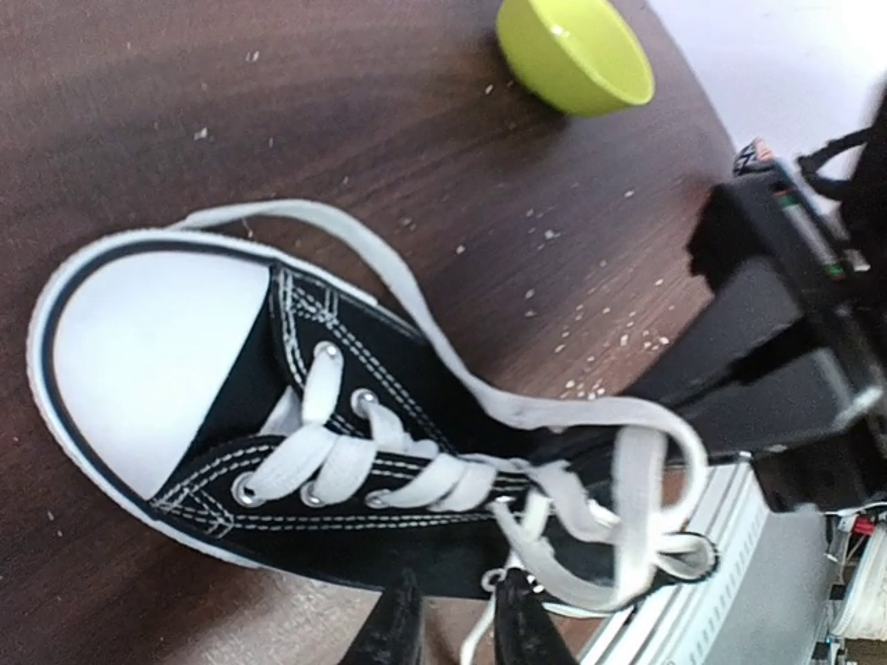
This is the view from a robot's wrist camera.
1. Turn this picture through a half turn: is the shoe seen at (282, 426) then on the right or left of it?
Right
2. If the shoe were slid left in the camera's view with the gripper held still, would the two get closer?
No
